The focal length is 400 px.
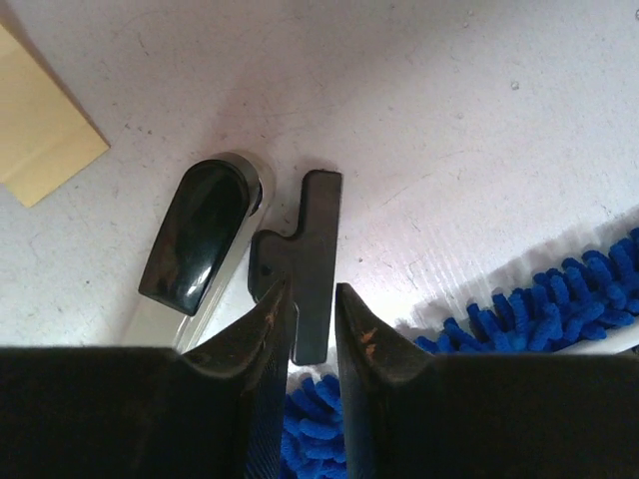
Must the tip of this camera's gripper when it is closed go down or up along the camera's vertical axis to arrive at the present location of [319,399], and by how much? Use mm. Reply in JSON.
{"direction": "down", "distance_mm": 67}

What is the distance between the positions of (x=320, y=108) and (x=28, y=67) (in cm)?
14.0

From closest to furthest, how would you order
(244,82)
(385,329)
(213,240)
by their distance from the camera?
(385,329), (213,240), (244,82)

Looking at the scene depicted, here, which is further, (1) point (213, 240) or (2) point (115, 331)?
(2) point (115, 331)

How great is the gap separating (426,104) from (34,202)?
208 mm

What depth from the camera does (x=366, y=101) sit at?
0.676 feet

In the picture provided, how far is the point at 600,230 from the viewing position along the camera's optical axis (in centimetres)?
22.7

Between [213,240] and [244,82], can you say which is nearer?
[213,240]

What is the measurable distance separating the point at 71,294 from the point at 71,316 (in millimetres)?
12

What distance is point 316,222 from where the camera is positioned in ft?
0.66

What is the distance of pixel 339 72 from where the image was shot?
0.665ft

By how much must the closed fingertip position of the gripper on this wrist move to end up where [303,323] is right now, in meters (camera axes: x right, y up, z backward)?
(-0.006, -0.024, -0.054)

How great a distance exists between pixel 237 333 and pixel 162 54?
16.4cm

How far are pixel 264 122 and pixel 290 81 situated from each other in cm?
2.5

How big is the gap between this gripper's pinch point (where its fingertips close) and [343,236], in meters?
0.07

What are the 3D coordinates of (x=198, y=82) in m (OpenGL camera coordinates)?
(-0.060, 0.081, -0.198)

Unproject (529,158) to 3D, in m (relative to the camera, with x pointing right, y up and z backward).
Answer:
(0.117, 0.047, -0.218)

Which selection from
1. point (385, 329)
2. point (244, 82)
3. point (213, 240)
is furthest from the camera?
point (244, 82)

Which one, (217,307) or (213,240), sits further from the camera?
(217,307)

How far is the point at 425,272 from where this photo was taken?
222 millimetres

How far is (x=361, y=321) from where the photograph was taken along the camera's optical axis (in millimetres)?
102

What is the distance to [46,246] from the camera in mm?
202

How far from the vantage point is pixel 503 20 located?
20.6cm

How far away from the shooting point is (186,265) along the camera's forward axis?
0.15 m

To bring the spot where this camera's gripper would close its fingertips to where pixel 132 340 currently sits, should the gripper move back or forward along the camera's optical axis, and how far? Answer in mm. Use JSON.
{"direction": "forward", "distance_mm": 19}

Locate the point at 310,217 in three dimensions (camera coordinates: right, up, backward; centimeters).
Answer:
(-0.4, 1.4, -20.0)

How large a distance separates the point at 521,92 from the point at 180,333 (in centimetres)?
21.2
